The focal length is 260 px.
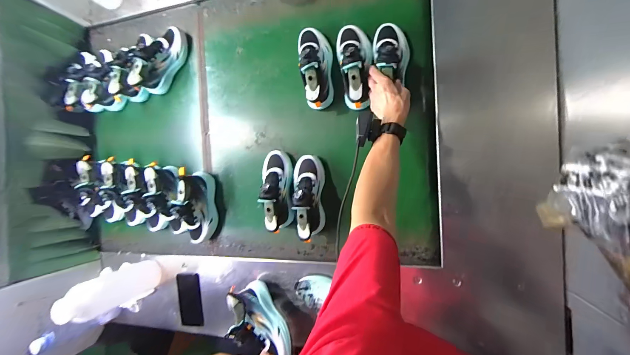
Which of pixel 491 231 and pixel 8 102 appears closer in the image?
pixel 491 231

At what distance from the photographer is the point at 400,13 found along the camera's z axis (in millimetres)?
683

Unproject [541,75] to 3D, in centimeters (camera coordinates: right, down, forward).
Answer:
(44.7, -20.0, 52.2)

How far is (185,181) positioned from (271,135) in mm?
279

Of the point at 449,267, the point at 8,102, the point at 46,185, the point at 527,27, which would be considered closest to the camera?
the point at 527,27

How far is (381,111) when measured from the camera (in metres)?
0.593

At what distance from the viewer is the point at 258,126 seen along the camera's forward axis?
0.797 metres

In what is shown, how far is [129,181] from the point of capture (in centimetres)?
82.0

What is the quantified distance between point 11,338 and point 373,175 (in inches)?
41.75

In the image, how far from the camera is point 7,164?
0.786m

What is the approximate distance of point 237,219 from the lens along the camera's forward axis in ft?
2.679

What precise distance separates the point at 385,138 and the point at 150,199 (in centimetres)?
70.9

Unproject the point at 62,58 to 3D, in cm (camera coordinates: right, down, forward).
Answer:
(-85.0, -39.9, 89.2)

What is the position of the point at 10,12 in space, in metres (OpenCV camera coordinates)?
(-0.851, -0.462, 0.741)

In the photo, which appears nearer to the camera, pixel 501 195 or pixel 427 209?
pixel 501 195

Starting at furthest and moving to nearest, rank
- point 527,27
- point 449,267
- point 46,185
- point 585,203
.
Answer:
point 46,185 → point 449,267 → point 527,27 → point 585,203

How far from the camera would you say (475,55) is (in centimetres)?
57.5

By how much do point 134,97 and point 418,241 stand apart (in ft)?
3.214

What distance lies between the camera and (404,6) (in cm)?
67.7

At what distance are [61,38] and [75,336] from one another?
38.11 inches

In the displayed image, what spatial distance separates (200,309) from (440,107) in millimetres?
914

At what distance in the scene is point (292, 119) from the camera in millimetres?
778

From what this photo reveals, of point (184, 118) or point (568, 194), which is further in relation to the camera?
point (184, 118)
